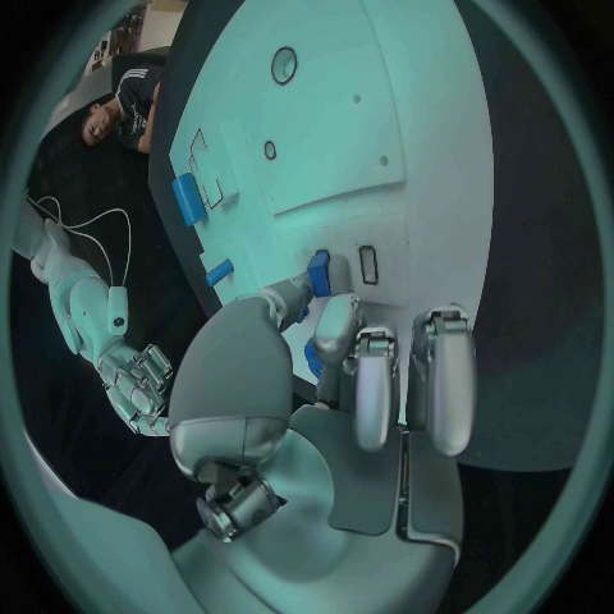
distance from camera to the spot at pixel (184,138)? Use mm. 161 millimetres.
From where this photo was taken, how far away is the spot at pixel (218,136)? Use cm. 12.7 centimetres.
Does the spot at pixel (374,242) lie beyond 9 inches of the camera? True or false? False.
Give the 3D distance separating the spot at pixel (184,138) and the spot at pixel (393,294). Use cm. 30.4 centimetres.
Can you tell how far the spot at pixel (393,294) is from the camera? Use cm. 11.9 centimetres.
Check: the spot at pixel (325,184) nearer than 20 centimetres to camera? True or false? True.
